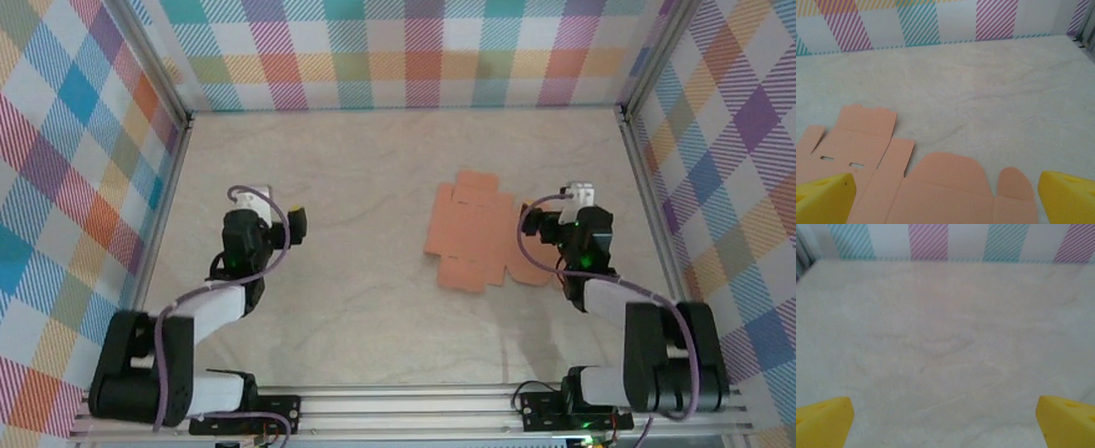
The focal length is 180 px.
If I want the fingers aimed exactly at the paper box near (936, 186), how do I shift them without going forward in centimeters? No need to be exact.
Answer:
Roughly 1 centimetre to the left and 9 centimetres down.
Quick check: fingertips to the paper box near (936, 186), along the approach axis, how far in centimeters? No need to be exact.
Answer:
That'd be 8 centimetres.
